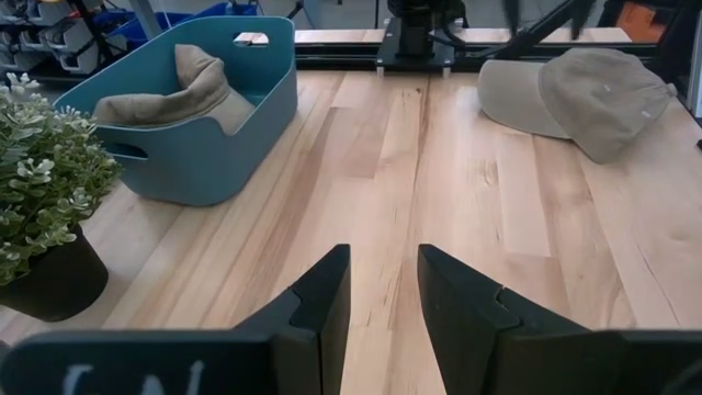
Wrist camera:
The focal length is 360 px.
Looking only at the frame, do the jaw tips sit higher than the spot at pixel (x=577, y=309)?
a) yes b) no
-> a
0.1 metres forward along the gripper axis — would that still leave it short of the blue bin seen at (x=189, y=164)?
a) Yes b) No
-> a
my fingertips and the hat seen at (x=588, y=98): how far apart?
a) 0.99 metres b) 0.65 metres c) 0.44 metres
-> c
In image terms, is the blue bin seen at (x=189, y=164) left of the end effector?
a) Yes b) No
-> a
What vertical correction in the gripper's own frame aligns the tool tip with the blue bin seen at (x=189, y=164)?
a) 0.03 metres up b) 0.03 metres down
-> b
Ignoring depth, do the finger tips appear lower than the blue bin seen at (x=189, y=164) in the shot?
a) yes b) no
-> a
